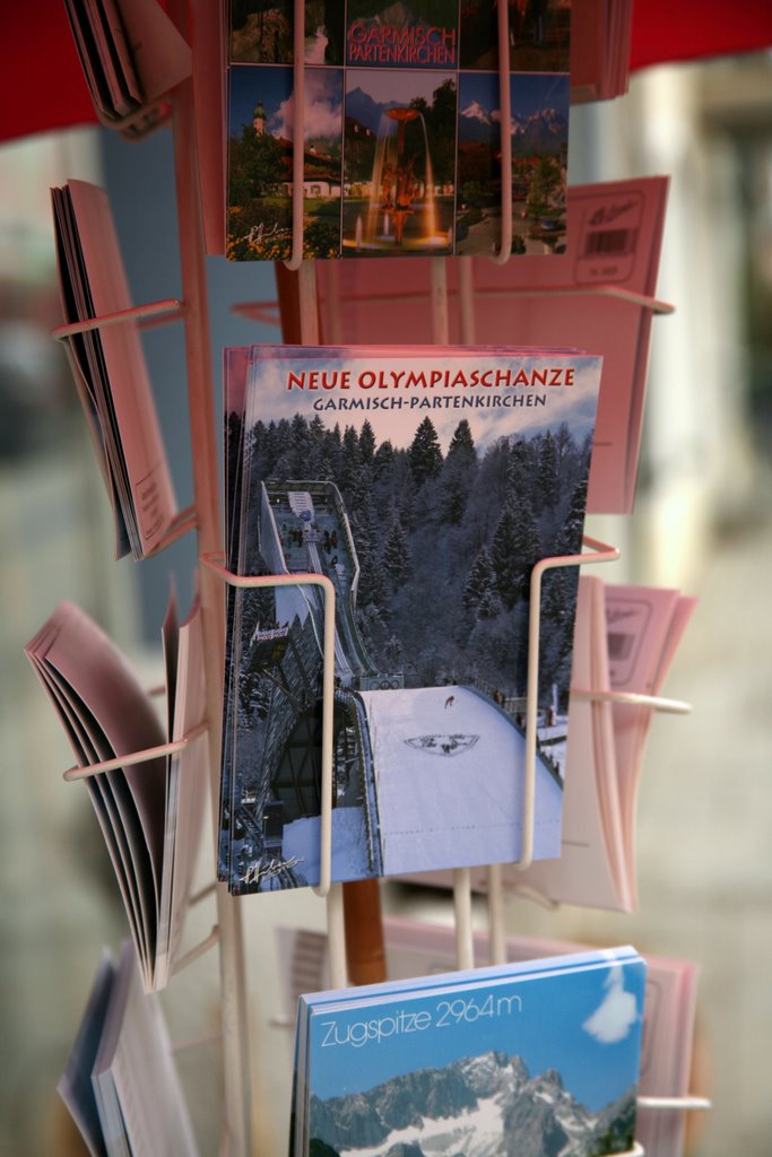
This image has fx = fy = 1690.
Find the distance between the snowy ski jump postcard at pixel x=404, y=600 and the camera. Give it in centimetres. 47.4 centimetres
camera to point x=484, y=44 distance pls
Give it in centimetres. 46.9 centimetres
Camera distance of point x=250, y=131, in centimetres? 45.3 centimetres
Which is nearer in depth, point x=435, y=946 or point x=339, y=584? point x=339, y=584
Tell me how far it is between point x=250, y=131 and the snowy ski jump postcard at pixel x=404, y=600. Give it in centimetres. 13.5 centimetres
